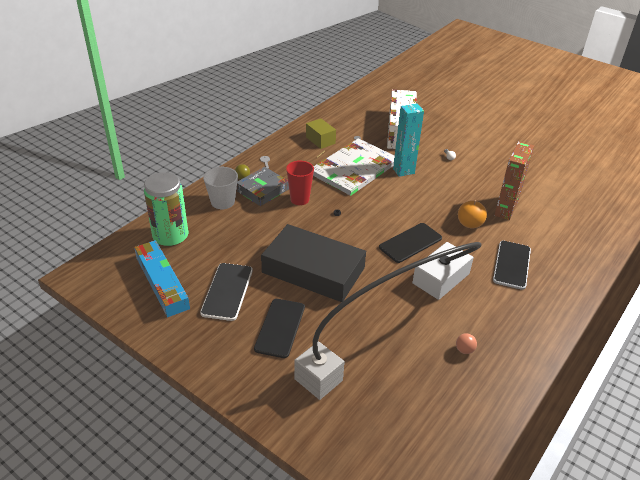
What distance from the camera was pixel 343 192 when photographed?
5.409 ft

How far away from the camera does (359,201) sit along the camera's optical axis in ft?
5.32

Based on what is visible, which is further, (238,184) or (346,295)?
(238,184)

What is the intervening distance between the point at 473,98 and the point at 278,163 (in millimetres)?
705

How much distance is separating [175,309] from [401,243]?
0.53m

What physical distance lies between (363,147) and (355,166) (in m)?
0.10

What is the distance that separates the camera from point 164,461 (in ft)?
6.87

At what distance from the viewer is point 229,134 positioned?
3.58 metres

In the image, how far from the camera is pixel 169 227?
1437 millimetres

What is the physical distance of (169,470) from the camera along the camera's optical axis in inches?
81.51

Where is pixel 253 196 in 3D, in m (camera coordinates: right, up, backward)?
(-0.163, 0.107, -1.596)

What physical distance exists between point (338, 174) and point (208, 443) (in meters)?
1.05

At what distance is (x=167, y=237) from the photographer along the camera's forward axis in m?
1.45

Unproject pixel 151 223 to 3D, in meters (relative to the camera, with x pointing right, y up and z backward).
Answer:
(-0.375, 0.037, -1.445)

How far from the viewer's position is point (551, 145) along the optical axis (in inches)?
72.54

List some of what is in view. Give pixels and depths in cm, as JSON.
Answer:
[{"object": "jar", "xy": [166, 208], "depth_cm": 140.2}]

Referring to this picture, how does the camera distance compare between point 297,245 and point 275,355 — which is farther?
point 297,245

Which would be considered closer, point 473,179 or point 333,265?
point 333,265
